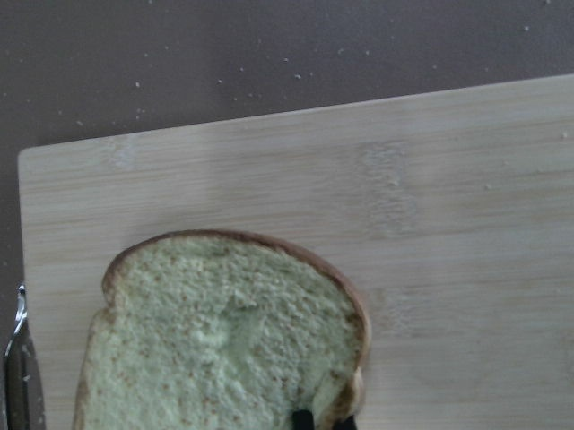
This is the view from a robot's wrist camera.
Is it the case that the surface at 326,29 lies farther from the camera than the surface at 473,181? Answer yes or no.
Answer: yes
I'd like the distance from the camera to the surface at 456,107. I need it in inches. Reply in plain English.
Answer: The camera is 6 inches from the surface at 456,107.
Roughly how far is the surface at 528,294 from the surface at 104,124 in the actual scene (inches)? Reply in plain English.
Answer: Estimated: 8 inches.
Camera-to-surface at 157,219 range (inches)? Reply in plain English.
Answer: Around 7 inches.
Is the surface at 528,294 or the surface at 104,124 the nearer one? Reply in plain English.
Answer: The surface at 528,294, I think.
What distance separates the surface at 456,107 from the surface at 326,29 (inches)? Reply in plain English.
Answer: Somewhere around 3 inches.
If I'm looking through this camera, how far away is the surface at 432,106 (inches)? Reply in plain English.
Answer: That's 6 inches.
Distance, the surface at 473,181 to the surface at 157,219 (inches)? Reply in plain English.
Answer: Best guess: 5 inches.
